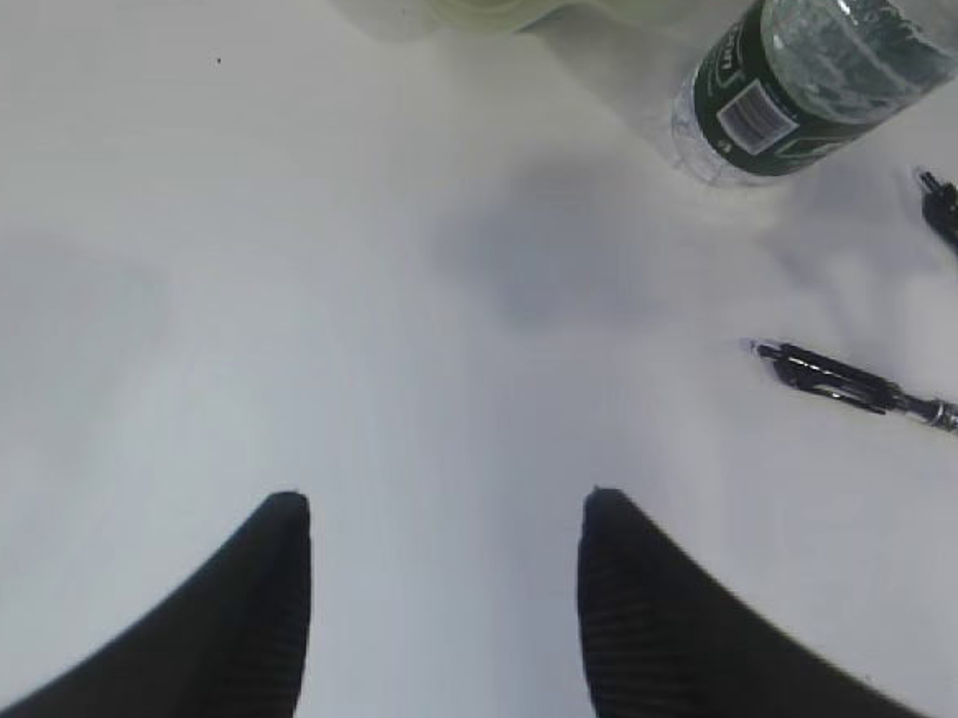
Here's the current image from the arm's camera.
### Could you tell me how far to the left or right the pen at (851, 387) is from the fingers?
right: 16.7 cm

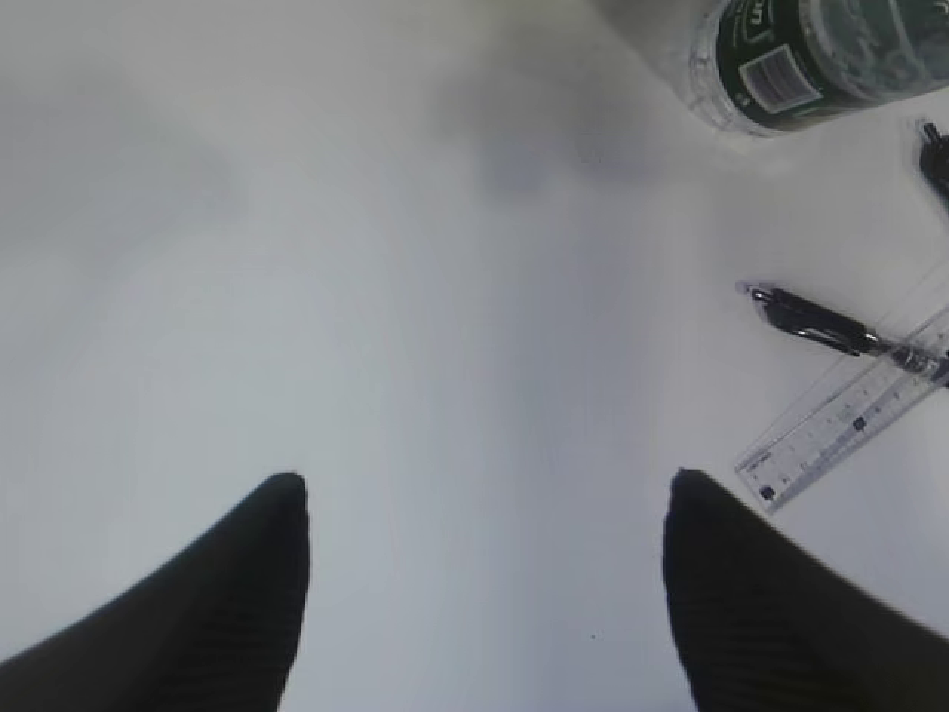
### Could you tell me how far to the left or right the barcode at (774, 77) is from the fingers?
right: 9.8 cm

